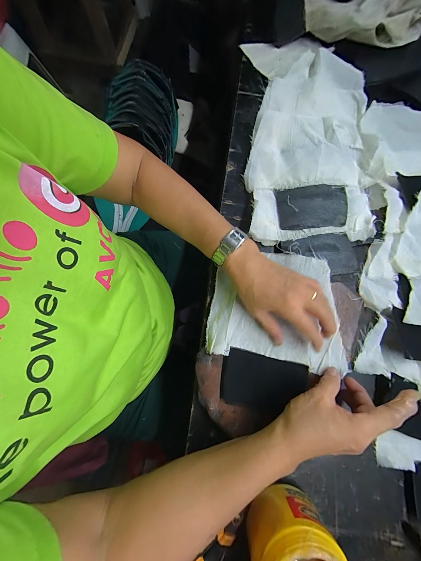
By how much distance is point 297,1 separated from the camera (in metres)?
0.40

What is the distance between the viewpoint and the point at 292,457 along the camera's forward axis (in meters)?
0.21

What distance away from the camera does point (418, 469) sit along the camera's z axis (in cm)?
28.0

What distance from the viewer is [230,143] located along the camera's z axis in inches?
15.14

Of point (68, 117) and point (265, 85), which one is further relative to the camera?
point (265, 85)

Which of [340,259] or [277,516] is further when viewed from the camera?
[340,259]

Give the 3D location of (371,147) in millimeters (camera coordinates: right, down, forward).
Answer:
(273, -225, 354)

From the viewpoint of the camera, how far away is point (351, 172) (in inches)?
13.70

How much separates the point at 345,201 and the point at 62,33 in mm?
1684

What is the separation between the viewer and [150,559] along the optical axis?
0.607 feet

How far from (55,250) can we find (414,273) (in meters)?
0.46

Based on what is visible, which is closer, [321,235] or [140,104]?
[321,235]

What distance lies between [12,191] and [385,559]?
1.896ft

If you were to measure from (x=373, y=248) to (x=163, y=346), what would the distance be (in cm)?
38.8

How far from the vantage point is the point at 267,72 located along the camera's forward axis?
417mm

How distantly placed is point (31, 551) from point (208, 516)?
13.9 centimetres

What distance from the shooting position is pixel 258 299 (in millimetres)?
262

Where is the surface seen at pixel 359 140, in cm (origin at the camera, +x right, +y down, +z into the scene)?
(25.9, -24.4, 36.3)

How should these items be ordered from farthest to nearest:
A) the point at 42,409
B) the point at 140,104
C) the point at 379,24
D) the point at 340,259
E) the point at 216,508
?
the point at 140,104 > the point at 379,24 > the point at 340,259 > the point at 216,508 > the point at 42,409

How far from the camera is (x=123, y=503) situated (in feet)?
0.71

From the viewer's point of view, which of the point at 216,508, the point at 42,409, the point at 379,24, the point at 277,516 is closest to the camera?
the point at 42,409

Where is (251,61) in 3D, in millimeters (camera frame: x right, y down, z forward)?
(85, -452, 431)

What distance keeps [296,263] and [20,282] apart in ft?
1.04
